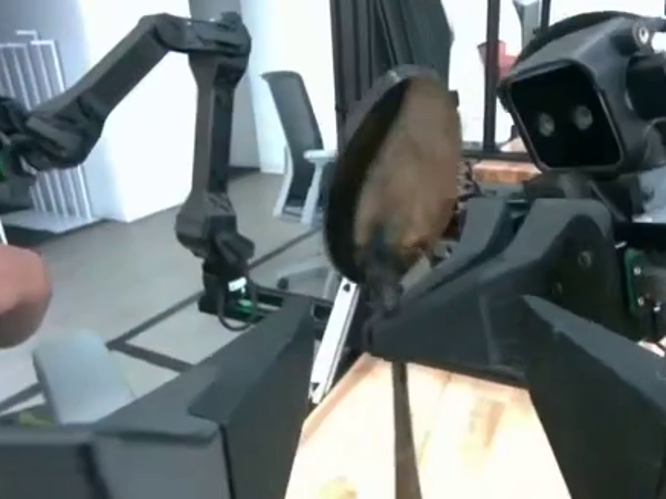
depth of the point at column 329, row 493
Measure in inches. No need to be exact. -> Approx. 17 in
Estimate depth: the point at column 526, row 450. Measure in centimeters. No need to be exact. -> Approx. 46 cm
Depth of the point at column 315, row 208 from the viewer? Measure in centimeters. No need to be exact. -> Approx. 240 cm
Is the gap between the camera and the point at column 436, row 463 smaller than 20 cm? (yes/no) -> No
